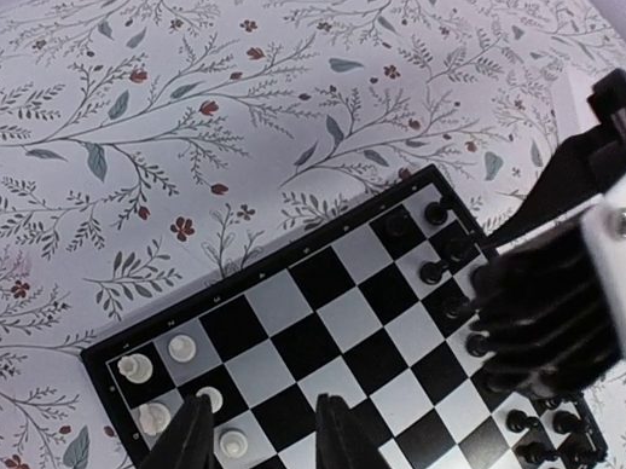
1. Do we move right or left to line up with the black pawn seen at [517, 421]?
Right.
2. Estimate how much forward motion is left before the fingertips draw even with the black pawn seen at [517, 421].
Around 68 millimeters.
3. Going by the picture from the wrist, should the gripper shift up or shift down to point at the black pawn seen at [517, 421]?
Down.
